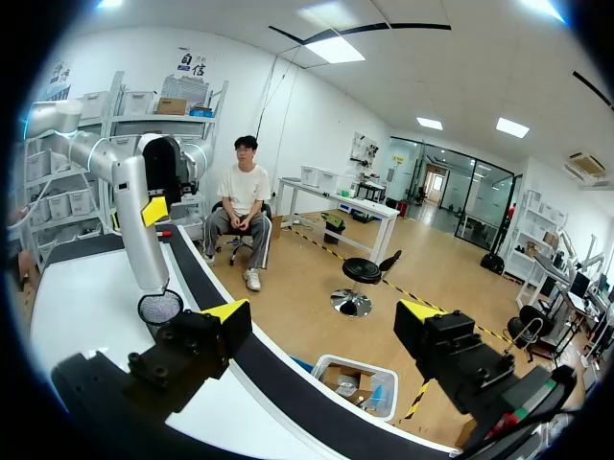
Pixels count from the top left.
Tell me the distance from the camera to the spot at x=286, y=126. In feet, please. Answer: About 9.5ft
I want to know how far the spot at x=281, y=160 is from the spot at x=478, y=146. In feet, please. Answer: About 18.0ft
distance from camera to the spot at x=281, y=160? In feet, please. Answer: About 10.1ft
